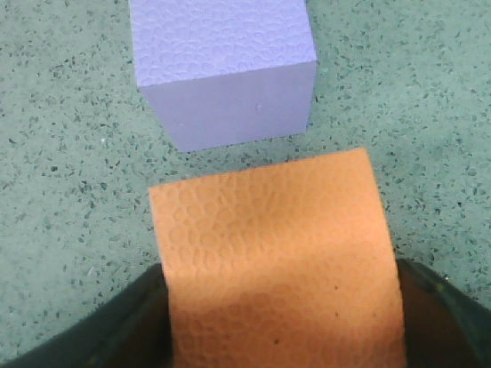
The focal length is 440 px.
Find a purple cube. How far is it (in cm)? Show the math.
Location: (226, 67)
Edges: (136, 75), (315, 75)
Span in the image = 315 - 136 = 179 px
Real span ≈ 6.1 cm
Depth = focal length · real span / span in the image = 440 · 6.1 / 179 = 15.0 cm
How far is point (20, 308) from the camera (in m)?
0.18
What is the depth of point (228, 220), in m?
0.11
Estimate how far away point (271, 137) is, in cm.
20.1
